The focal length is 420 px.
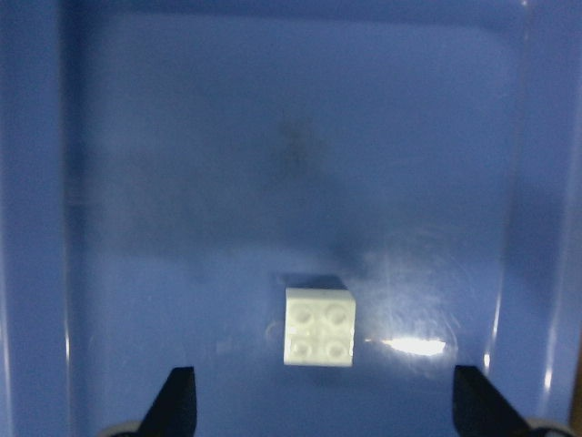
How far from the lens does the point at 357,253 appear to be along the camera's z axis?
220 mm

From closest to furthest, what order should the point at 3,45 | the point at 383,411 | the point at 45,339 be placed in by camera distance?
the point at 3,45
the point at 45,339
the point at 383,411

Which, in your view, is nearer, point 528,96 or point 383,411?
point 528,96

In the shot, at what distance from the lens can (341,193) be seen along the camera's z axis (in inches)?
8.49

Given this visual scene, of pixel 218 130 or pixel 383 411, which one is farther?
pixel 383 411

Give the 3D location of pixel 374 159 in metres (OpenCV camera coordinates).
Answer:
(0.041, -0.031, 0.214)

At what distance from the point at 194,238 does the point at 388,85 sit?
12.5 cm

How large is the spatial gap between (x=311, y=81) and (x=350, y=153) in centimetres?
4.0

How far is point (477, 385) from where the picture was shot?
0.129 metres

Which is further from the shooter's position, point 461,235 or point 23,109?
point 461,235

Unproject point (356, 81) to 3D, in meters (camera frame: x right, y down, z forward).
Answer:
(0.031, -0.069, 0.209)

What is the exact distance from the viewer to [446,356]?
0.748ft

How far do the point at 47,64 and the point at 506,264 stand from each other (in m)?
0.245

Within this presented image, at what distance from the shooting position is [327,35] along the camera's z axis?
0.206 m

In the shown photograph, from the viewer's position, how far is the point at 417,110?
21.1 cm

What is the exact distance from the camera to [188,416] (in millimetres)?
136

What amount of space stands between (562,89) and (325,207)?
11.8cm

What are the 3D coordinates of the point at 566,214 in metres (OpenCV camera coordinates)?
(0.123, -0.003, 0.190)

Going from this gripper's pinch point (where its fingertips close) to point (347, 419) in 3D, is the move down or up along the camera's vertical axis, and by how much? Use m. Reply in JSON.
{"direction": "down", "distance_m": 0.052}

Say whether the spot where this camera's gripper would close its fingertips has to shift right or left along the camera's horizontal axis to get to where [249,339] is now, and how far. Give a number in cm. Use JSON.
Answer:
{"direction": "left", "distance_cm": 3.6}

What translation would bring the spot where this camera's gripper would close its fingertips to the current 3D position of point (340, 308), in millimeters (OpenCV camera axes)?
(10, -15, 41)

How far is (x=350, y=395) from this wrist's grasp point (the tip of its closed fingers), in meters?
0.081

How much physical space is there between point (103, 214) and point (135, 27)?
3.66 inches

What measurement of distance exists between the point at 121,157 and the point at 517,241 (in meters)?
0.203

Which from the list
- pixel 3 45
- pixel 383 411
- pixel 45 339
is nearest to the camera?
pixel 3 45

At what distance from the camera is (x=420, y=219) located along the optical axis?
218 millimetres

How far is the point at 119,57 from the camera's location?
8.09 inches
